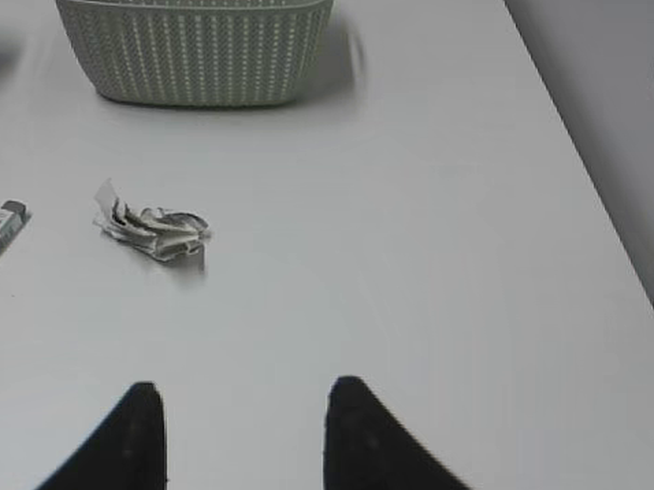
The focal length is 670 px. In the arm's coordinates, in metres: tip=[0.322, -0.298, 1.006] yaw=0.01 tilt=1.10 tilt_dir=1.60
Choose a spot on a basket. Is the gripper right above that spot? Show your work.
Basket: pixel (192, 47)
Spot straight below the gripper: below the image
Error right in the image ≈ -0.037 m
Error up in the image ≈ 0.373 m
Image right, in the arm's axes = (cos(yaw), sin(yaw)) = (cos(0.01), sin(0.01)) = (1.000, 0.010)
Image up, in the arm's axes = (-sin(yaw), cos(yaw)) = (-0.010, 1.000)
Move = error right * image right + error up * image up = -0.037 * (1.000, 0.010) + 0.373 * (-0.010, 1.000) = (-0.041, 0.373) m
Goal = tip + move = (0.322, -0.298) + (-0.041, 0.373) = (0.281, 0.075) m
Length of the move = sqrt((-0.041)^2 + 0.373^2) = 0.375 m
Lined up (within 0.02 m)? 0.375 >= 0.02, so no
